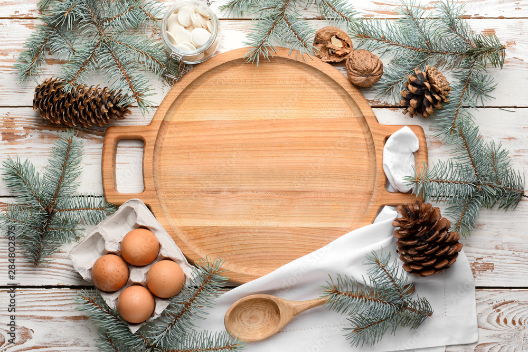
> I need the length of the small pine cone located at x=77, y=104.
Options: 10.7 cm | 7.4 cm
10.7 cm
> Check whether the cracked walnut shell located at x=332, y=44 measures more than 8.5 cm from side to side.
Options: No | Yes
No
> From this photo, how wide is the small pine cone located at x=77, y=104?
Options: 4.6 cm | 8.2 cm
4.6 cm
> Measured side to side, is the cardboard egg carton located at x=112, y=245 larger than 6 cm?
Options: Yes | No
Yes
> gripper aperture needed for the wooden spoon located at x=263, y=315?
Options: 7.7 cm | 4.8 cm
4.8 cm
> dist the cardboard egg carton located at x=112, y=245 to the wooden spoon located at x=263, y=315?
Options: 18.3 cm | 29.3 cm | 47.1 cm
18.3 cm
